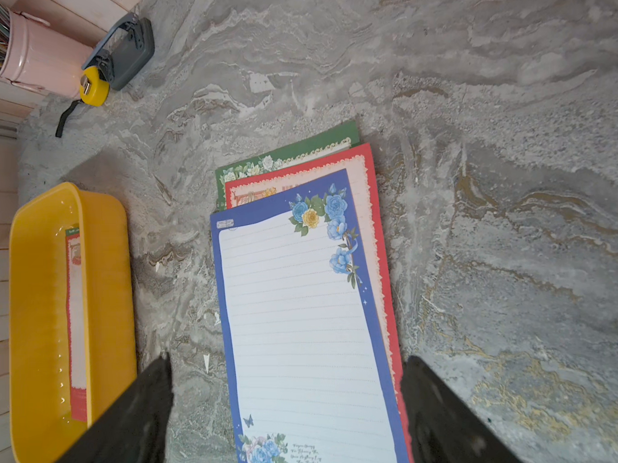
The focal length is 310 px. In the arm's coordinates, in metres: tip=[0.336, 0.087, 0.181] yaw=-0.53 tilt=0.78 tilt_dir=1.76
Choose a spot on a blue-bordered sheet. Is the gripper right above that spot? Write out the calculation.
Blue-bordered sheet: at (303, 321)
Spot straight below the gripper: (410, 291)
Gap right in the image: about -0.094 m
Gap up in the image: about -0.034 m
Image right, in the arm's axes = (cos(yaw), sin(yaw)) = (cos(-0.53), sin(-0.53)) = (0.863, -0.506)
Image up, in the arm's axes = (-sin(yaw), cos(yaw)) = (0.506, 0.863)
Move = gap right * image right + gap up * image up = -0.094 * (0.863, -0.506) + (-0.034) * (0.506, 0.863) = (-0.098, 0.018) m
Target = tip + move = (0.336, 0.087) + (-0.098, 0.018) = (0.238, 0.105) m
Distance to move = sqrt((-0.098)^2 + 0.018^2) = 0.100 m
Lined up (within 0.02 m)? 0.100 >= 0.02, so no
